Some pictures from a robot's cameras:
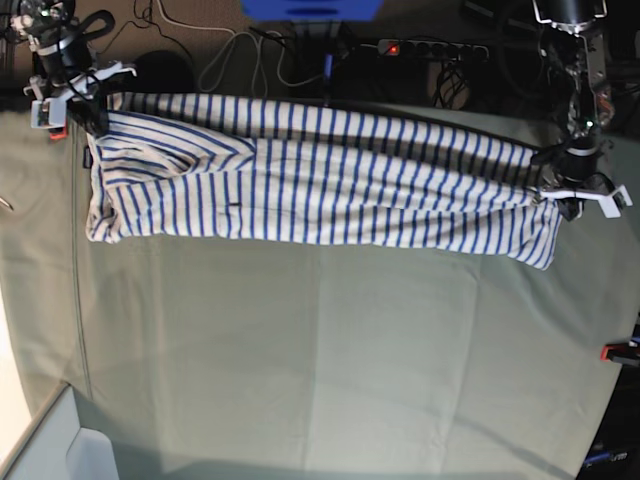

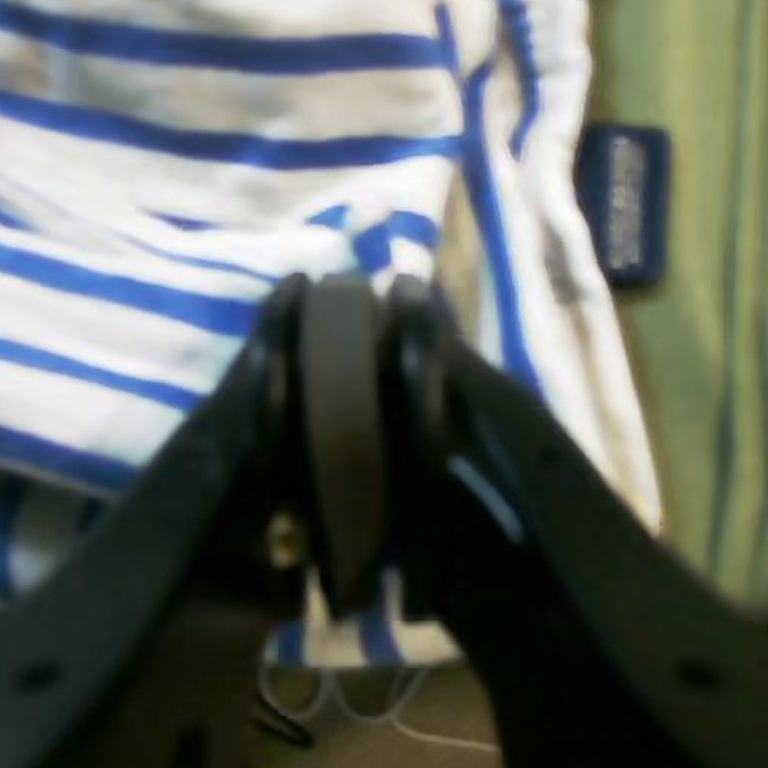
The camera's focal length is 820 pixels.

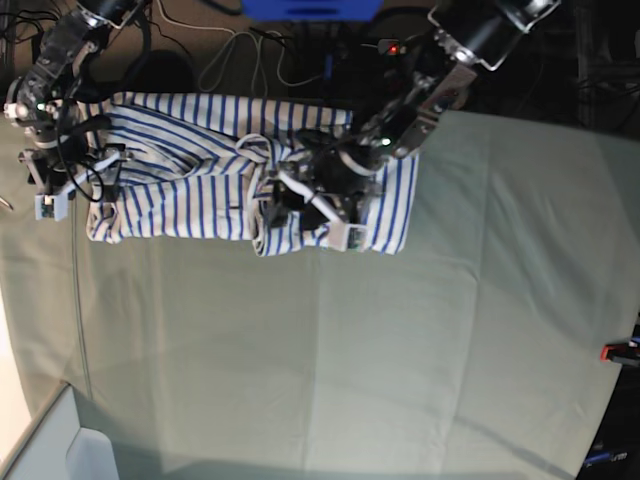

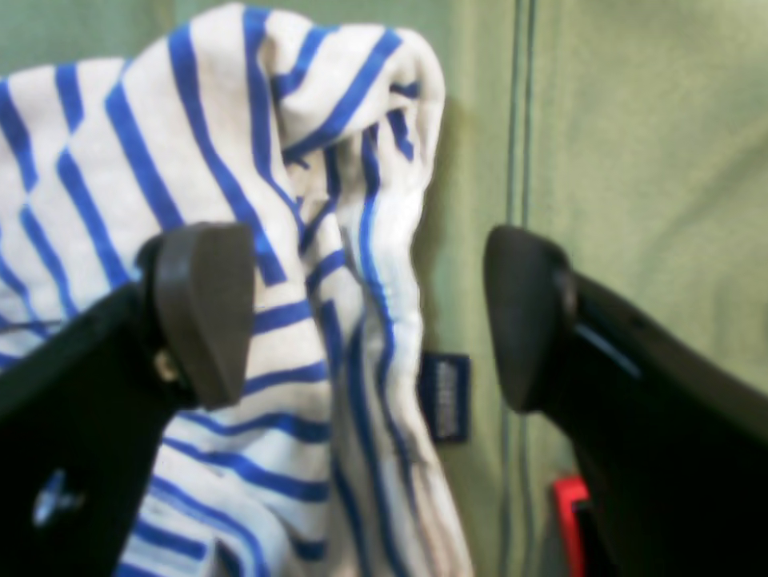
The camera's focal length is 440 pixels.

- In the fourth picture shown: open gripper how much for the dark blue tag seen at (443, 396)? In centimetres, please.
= 1.8
